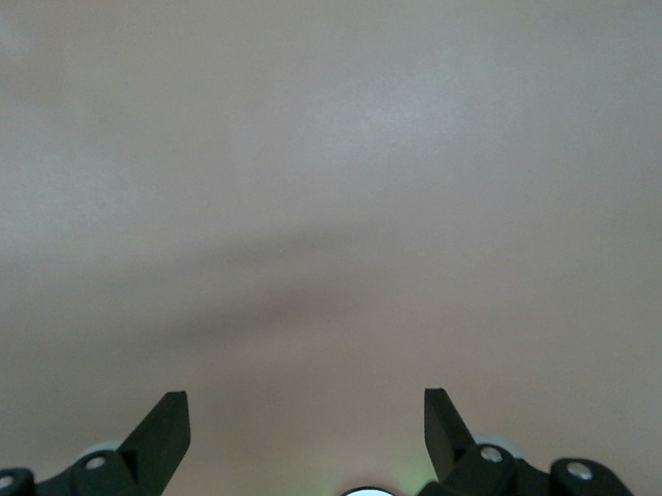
Hey, which is nearer the camera, point <402, 385> or point <566, 92>?
Answer: Point <566, 92>
Between point <5, 210> and point <446, 89>, how far is it, in cm? Don't use digits.
Answer: Seventy-one centimetres
distance from camera to point <424, 220>, in cm? Don't use digits.
Answer: Sixty-two centimetres
Find the distance between point <566, 92> and point <402, 385>. Report lengths in cm. Don't use digits.
Answer: Fifty-two centimetres
camera to point <484, 358> distance pls
Report lengths in cm. Don't use digits.
Answer: Sixty-six centimetres
Point <446, 89> — depth, in cm? Don't use digits.
Answer: Fifty-eight centimetres
Compute the depth of point <641, 351> in camera coordinates. Report lengths in cm. Don't use digits.
Answer: Sixty-five centimetres
